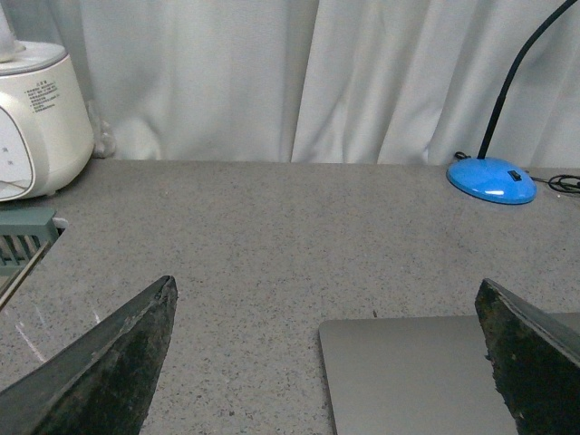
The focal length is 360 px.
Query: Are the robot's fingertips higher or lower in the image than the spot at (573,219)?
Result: lower
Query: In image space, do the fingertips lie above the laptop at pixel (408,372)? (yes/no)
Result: yes
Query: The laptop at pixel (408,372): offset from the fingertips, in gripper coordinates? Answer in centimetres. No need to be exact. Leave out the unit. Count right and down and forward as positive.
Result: 9, 20, 12
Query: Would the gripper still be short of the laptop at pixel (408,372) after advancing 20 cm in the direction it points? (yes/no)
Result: no
